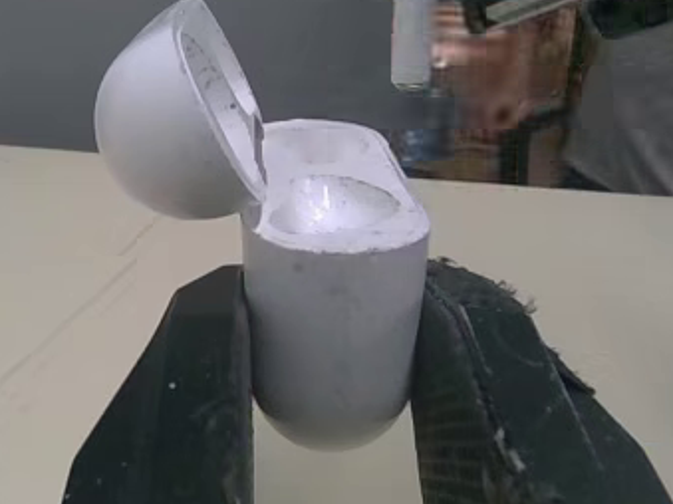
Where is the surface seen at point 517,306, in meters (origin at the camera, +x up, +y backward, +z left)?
(-0.005, -0.082, -0.018)

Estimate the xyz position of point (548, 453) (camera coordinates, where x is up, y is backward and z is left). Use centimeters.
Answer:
(-1.6, -6.5, -1.7)

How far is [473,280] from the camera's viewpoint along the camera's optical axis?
87 millimetres

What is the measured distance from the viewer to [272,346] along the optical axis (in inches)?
3.25

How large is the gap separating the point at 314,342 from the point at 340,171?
21 mm

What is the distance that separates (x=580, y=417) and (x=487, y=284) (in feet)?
0.070

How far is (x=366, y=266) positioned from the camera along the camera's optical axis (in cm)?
7.7

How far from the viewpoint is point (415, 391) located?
0.087m

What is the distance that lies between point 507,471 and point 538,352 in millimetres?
14

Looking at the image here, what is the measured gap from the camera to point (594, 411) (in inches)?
2.71

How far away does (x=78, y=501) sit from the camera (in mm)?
61

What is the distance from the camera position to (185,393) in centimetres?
6.8

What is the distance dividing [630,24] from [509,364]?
0.074 meters

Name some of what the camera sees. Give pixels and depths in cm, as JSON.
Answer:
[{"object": "lid", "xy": [169, 110], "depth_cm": 7.9}, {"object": "earbud case", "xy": [326, 296], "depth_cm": 7.8}]

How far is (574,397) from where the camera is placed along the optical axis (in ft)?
0.232
